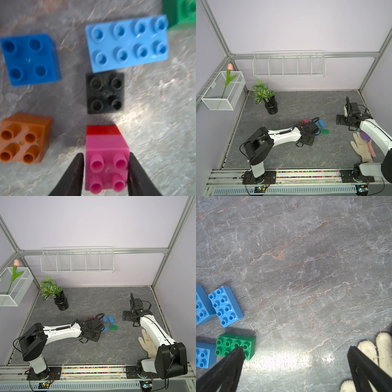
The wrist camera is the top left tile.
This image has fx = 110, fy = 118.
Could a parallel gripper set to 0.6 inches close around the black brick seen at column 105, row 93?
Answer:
no
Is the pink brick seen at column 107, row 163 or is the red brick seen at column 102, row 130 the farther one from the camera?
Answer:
the red brick
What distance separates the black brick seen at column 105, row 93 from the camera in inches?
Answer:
3.6 inches
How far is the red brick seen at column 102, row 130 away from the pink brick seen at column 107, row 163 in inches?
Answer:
1.2 inches
